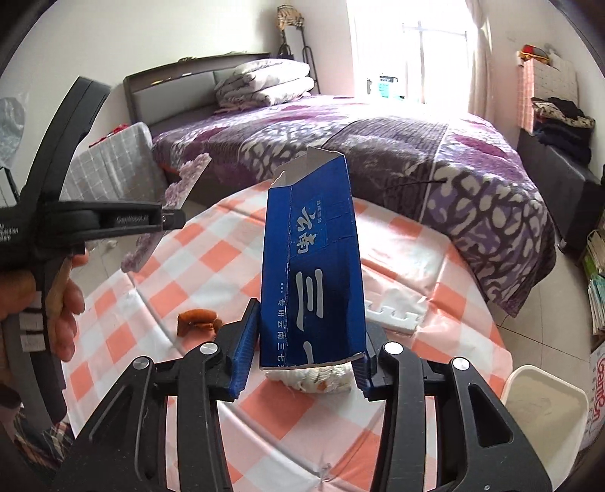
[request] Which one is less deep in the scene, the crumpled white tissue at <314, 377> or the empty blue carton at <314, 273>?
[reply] the empty blue carton
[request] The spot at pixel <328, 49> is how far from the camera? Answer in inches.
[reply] 73.6 inches
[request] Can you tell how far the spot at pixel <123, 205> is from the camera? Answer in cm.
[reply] 9.5 centimetres
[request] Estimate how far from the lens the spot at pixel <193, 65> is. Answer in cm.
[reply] 130.3 centimetres
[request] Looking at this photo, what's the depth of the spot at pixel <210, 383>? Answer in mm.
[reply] 60 millimetres
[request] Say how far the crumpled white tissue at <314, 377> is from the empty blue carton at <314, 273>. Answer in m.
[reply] 0.138 metres
